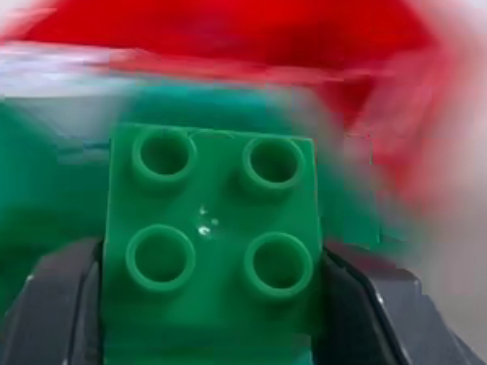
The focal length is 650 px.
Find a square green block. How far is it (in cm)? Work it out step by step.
Position in the image: (214, 224)
Opposite edges: (105, 223), (322, 236)
Size in the image = √((322 − 105)² + (236 − 223)²) = 217 px
Physical size ≈ 3.2 cm
Depth = focal length × physical size / size in the image = 650 × 3.2 / 217 = 9.6 cm
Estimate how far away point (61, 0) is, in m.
0.312
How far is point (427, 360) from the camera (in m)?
0.067
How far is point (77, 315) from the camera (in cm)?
7.6
